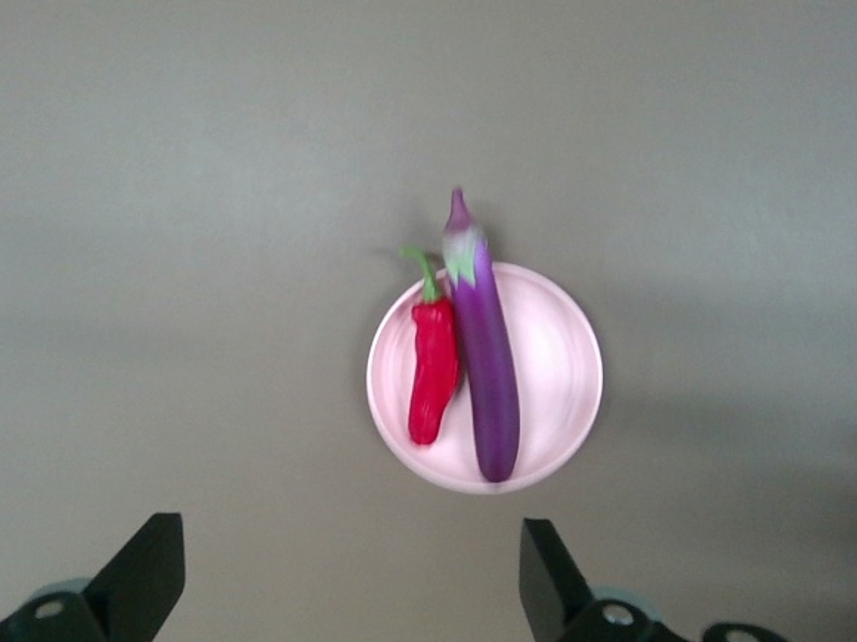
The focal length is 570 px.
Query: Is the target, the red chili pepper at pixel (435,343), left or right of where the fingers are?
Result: Right.
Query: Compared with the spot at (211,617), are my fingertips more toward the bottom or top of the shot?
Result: Top.
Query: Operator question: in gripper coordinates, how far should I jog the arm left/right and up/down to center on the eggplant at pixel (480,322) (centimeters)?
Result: Right: 8.2 cm, up: 4.7 cm.
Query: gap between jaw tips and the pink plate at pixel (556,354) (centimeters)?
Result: Approximately 36.9 cm.
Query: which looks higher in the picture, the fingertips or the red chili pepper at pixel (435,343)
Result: The red chili pepper at pixel (435,343).
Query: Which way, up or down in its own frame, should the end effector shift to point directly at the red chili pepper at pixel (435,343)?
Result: Up.
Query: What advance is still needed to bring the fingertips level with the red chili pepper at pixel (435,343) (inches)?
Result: Approximately 12.4 in.
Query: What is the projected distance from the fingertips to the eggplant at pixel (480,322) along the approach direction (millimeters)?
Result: Approximately 294 mm.
